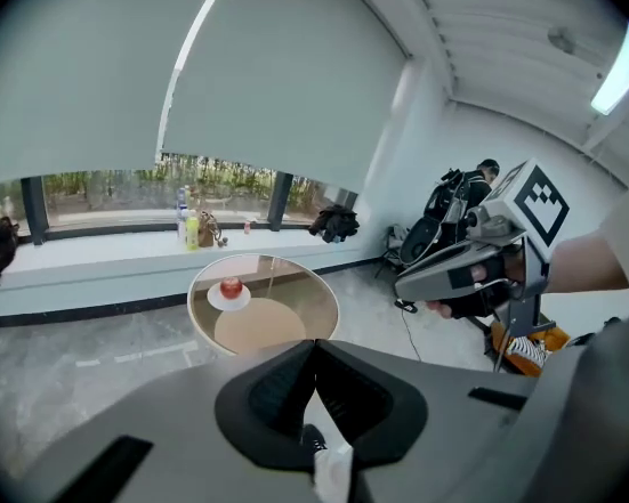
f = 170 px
[request] How far is the apple at pixel column 231, row 286 from me, looking through this camera? Tell me briefly.
[reply] 23.3 in from the camera.
[request] What's the camera depth reading for the spot at column 361, row 222? Tell me briefly.
[reply] The camera is 81.6 in from the spot at column 361, row 222.
[request] In this picture, how far from the camera is the spot at column 239, row 155? Tell me briefly.
[reply] Looks like 39.5 in.
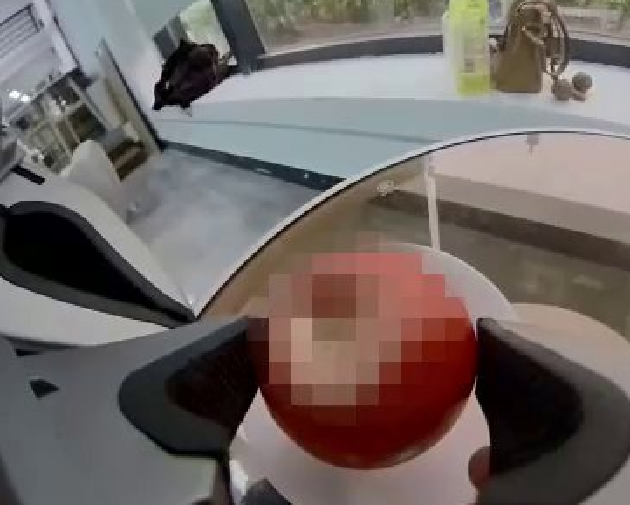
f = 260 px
[request] How far is the spot at column 157, row 254 from me, looking through this camera? Tell me briefly.
[reply] 48.2 in from the camera.
[request] What's the camera depth reading for the spot at column 262, row 208? Tell me briefly.
[reply] The camera is 44.7 in from the spot at column 262, row 208.
[request] In this picture, how far from the camera is the spot at column 545, row 110? Tell me briefly.
[reply] Looks like 11.7 in.
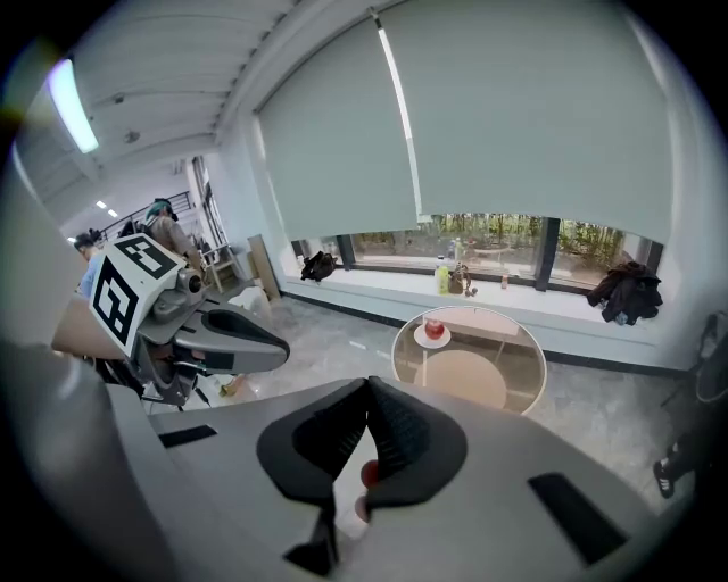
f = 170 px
[request] How far is the spot at column 408, row 234 from me, looking through this camera? Tell me briefly.
[reply] 59.7 in from the camera.
[request] What's the camera depth reading for the apple at pixel column 435, row 326? Tell me briefly.
[reply] The camera is 27.3 in from the apple at pixel column 435, row 326.
[request] In this picture, how far from the camera is the spot at column 476, row 390? Tell me briefly.
[reply] Looks like 19.3 in.
